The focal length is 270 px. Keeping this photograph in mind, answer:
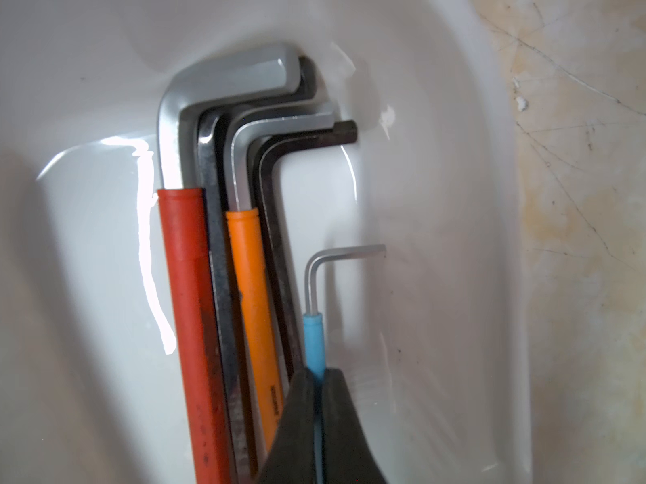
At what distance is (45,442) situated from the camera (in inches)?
3.76

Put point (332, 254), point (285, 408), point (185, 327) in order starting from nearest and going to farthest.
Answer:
point (285, 408) → point (185, 327) → point (332, 254)

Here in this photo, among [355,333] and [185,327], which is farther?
[355,333]

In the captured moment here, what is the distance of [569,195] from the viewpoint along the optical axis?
0.148 meters

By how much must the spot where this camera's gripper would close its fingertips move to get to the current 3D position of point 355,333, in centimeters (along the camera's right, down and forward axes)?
(1.8, -0.8, 3.7)

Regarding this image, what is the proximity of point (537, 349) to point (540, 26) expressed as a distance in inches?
6.20

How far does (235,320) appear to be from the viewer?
105mm

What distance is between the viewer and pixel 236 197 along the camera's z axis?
10.0cm

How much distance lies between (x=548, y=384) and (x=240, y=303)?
0.626 ft

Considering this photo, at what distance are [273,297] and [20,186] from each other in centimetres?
9.6

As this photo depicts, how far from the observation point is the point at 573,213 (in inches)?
5.95

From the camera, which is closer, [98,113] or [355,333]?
[98,113]

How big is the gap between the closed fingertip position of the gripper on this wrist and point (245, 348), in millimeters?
33

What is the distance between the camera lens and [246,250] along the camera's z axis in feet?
0.332

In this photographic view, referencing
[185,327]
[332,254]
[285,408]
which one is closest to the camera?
[285,408]

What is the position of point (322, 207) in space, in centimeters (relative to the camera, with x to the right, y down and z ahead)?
(0.0, -1.4, 11.8)

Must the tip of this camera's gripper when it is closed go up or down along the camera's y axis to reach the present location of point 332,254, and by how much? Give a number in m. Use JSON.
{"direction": "up", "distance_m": 0.044}

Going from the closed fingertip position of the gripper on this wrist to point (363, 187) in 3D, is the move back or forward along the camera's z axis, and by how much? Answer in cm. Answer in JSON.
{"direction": "forward", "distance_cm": 2.3}

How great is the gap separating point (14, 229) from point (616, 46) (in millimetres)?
272

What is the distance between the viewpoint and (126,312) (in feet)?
0.356

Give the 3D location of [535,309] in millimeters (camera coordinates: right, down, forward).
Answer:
(120, 35, 158)

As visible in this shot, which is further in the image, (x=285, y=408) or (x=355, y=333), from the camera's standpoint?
(x=355, y=333)

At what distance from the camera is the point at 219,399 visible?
106 millimetres

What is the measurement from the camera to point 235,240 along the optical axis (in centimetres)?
10.0

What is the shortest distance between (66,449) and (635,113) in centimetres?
30.0

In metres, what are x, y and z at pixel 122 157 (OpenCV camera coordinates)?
(-0.075, -0.029, 0.098)

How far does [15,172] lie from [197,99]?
0.222ft
